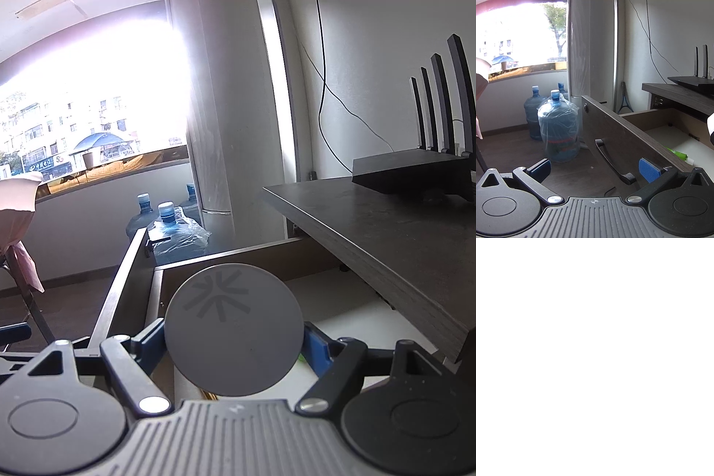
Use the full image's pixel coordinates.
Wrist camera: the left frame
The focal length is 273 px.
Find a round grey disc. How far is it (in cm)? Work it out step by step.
Position in the image: (234, 330)
Opposite edges: (169, 355), (298, 304)
Apparent size = sqrt((298 - 169)^2 + (355 - 304)^2) = 139 px
Real size: about 6.7 cm
Depth = focal length * real size / apparent size = 273 * 6.7 / 139 = 13.2 cm
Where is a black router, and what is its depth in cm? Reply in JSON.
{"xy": [417, 172], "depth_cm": 25.1}
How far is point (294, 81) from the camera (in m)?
1.06
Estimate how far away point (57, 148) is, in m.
1.56
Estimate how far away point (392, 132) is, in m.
0.63
